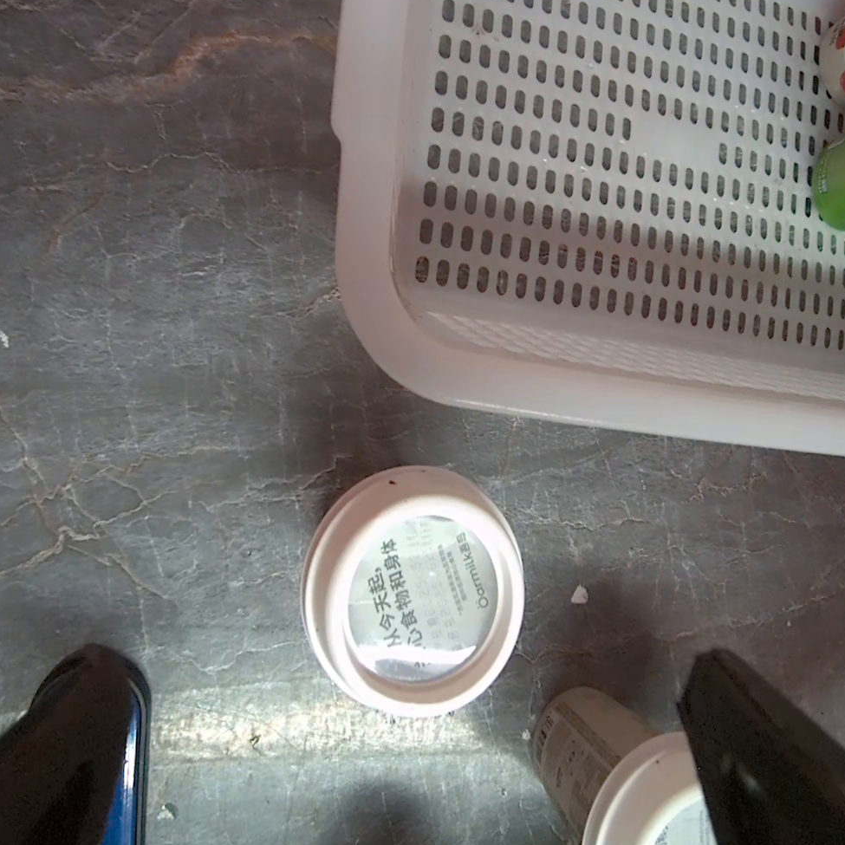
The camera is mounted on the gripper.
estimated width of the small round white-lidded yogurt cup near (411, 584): 68 millimetres
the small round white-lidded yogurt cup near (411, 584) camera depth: 189 millimetres
